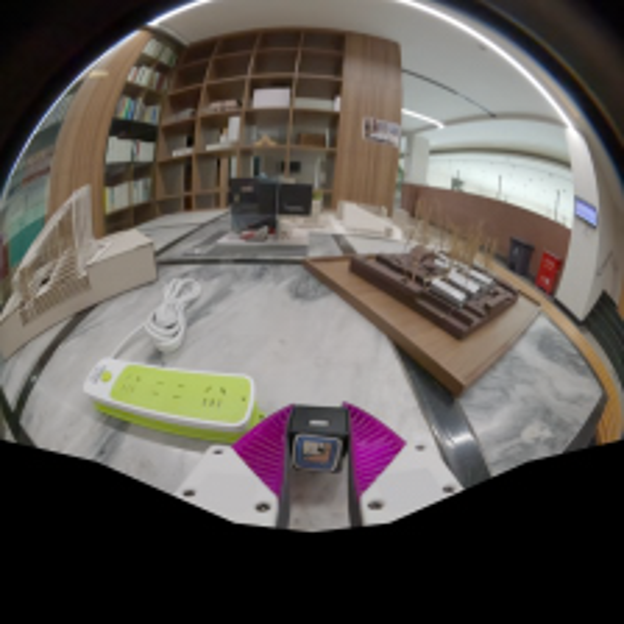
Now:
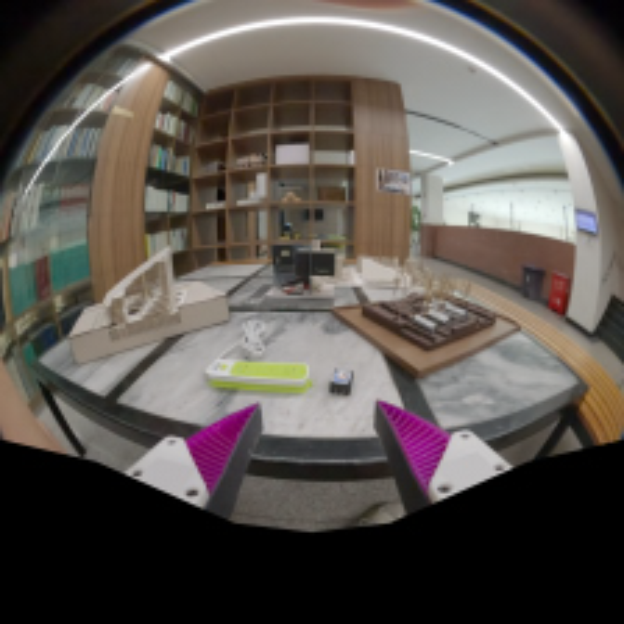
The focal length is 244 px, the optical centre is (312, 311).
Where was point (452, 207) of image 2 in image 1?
[436, 170]
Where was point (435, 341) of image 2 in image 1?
[471, 323]
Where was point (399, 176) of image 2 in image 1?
[388, 127]
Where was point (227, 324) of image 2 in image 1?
[151, 286]
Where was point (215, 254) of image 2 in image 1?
[182, 204]
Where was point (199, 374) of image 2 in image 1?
[88, 380]
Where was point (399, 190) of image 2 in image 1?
[387, 141]
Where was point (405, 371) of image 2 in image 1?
[436, 382]
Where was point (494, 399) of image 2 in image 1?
[550, 428]
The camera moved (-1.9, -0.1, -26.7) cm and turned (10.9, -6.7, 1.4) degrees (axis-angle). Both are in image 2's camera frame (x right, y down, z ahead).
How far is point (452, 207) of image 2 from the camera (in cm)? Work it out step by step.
Match in image 1: (436, 170)
Lens distortion: too large to triangulate
Depth ≈ 615.7 cm
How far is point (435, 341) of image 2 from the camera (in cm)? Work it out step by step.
Match in image 1: (471, 323)
Lens distortion: too large to triangulate
Depth ≈ 56.1 cm
